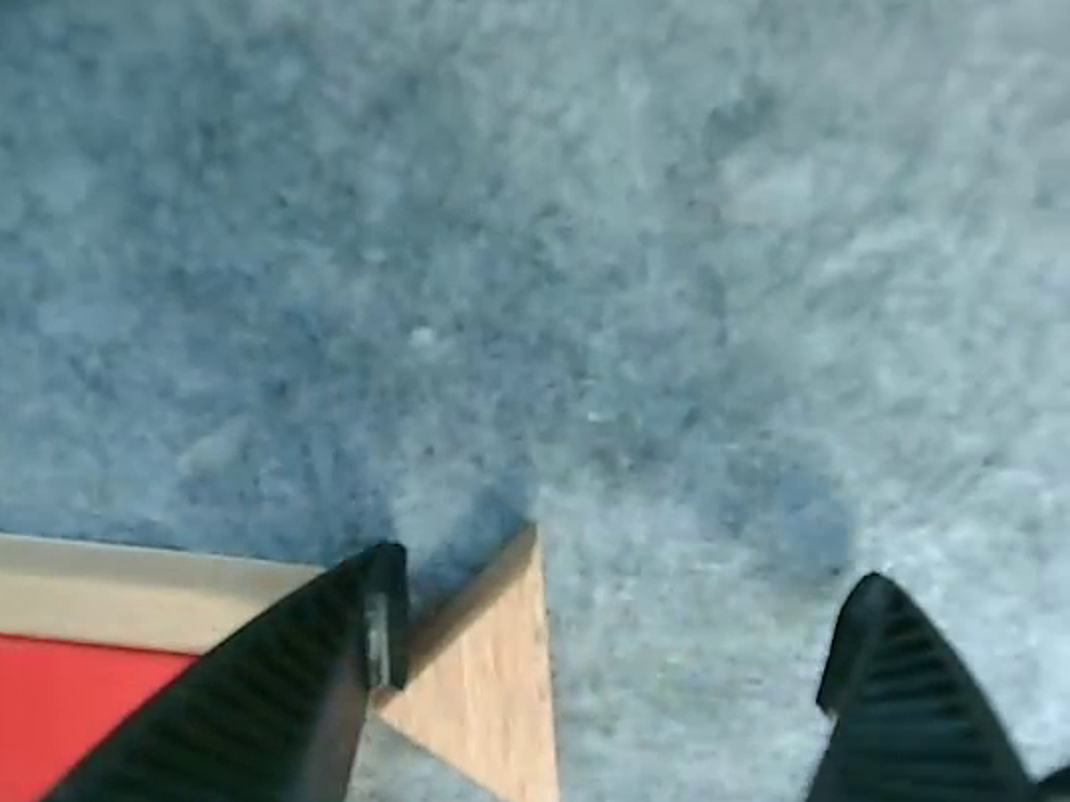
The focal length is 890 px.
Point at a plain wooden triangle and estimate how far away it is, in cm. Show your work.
Pixel: (477, 703)
Edge pixels: (406, 690), (549, 679)
Apparent size = √((549 − 406)² + (690 − 679)²) = 143 px
True size ≈ 1.9 cm
Depth = focal length × true size / apparent size = 890 × 1.9 / 143 = 11.8 cm
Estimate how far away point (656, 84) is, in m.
0.094
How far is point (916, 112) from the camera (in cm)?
9.5
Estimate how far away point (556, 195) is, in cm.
9.9
